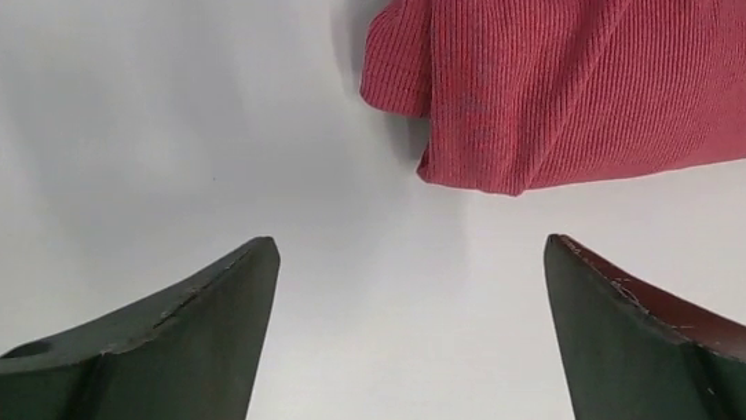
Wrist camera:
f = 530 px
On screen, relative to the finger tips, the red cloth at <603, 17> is higher.
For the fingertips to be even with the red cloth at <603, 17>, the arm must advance 7.2 centimetres.
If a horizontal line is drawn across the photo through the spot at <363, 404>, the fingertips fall above it.
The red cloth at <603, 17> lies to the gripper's right.
